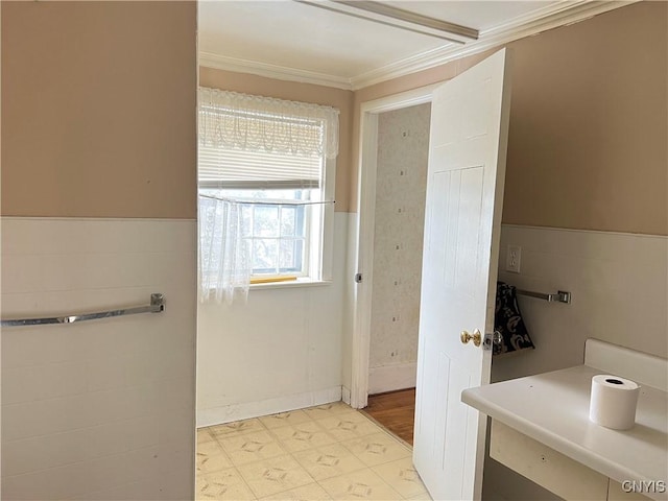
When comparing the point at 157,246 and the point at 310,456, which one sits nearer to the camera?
the point at 157,246

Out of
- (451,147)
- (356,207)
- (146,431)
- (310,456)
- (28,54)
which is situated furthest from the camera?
(356,207)

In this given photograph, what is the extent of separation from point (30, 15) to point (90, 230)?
646 millimetres

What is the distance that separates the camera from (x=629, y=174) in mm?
1732

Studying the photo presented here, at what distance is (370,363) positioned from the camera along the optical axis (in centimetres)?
360

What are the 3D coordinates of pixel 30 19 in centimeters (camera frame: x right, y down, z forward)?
(-89, -68, 140)

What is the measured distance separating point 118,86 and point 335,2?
0.94 m

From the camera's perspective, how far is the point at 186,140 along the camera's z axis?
164 centimetres

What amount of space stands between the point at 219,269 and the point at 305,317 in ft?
2.35

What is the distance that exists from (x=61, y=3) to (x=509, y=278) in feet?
6.55

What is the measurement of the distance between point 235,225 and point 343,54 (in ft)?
3.79

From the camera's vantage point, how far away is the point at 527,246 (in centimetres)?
212

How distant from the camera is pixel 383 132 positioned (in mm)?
3434

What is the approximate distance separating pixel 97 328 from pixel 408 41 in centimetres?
194

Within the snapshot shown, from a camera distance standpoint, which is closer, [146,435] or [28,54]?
[28,54]

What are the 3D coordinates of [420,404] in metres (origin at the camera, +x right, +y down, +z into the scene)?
(0.45, 0.81, 2.51)

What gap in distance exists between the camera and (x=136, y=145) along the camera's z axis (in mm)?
1567

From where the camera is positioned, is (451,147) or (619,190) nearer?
(619,190)

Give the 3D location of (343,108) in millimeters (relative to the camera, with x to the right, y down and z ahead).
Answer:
(67, -962, 3227)

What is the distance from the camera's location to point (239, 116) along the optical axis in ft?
9.27

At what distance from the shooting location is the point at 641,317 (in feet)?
5.52

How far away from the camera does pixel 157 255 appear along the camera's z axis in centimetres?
162

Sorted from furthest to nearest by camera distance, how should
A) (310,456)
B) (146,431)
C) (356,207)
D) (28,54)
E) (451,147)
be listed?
(356,207) → (310,456) → (451,147) → (146,431) → (28,54)
